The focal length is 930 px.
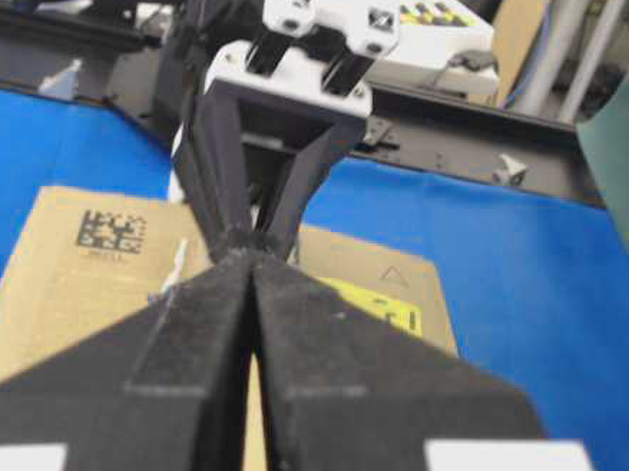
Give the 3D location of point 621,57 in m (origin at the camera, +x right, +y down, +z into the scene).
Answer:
(0.941, -0.547, 2.933)

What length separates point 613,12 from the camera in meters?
2.48

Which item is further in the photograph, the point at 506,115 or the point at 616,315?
the point at 506,115

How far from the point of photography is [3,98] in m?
0.74

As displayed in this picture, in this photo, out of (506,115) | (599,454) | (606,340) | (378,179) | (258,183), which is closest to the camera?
(258,183)

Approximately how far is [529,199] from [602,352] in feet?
0.60

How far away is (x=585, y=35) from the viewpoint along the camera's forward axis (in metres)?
2.79

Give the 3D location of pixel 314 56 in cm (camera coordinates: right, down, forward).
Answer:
(0.0, -6.7, 34.9)

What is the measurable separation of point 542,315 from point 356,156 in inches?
8.60

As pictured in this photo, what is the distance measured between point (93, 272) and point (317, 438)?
1.138ft

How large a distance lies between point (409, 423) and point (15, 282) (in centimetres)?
34.0

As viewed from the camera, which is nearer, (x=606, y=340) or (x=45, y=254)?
(x=45, y=254)

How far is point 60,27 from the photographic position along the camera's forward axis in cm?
86.9

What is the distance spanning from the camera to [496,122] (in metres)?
0.91

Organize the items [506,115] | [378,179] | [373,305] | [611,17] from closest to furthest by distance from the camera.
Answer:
[373,305] → [378,179] → [506,115] → [611,17]

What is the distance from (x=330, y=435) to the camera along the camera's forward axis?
72mm

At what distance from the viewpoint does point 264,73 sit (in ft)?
1.09

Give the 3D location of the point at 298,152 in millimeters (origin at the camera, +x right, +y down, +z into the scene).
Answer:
(-6, -32, 354)

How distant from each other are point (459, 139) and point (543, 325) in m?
0.27

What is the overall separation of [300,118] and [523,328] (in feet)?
1.19

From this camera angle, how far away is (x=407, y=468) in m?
0.07

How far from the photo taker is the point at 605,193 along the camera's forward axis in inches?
33.27

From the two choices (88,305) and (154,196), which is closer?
(88,305)
